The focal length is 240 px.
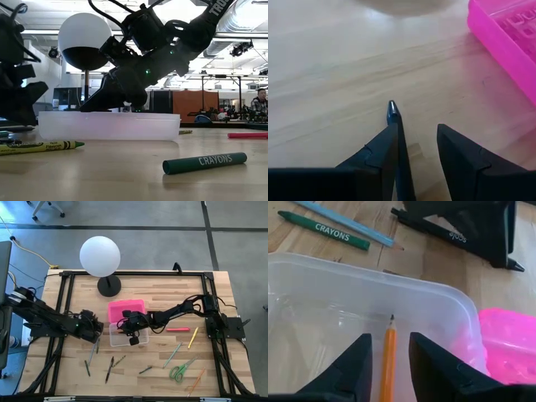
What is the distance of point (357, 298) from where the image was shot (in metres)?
0.156

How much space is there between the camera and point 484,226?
0.209 metres

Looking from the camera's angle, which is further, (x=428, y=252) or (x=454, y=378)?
(x=428, y=252)

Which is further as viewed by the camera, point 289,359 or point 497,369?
point 497,369

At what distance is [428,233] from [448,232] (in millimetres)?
21

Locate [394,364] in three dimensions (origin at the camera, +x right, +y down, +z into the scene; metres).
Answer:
(-0.005, 0.039, 0.151)

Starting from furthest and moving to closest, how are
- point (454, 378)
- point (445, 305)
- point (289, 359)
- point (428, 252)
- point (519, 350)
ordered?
point (428, 252), point (519, 350), point (445, 305), point (289, 359), point (454, 378)

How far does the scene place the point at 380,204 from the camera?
259 mm

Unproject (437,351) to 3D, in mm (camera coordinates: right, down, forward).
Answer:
(12, 17, 86)

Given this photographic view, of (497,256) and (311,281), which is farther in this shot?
(497,256)

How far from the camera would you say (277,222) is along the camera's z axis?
19.6cm

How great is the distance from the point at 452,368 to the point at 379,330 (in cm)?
9.4

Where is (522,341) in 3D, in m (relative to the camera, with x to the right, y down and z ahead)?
(0.088, 0.030, 0.192)

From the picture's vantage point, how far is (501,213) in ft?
0.657

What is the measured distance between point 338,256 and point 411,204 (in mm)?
77

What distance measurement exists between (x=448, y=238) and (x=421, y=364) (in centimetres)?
18.8

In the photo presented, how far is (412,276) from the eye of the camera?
20.8cm

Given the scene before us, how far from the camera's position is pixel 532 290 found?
0.800 ft

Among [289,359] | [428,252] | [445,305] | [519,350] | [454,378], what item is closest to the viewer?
[454,378]

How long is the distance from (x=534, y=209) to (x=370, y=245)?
26.2 centimetres

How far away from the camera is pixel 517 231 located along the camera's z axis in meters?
0.306

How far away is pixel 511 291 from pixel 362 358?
19.4cm

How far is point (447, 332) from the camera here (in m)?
0.163
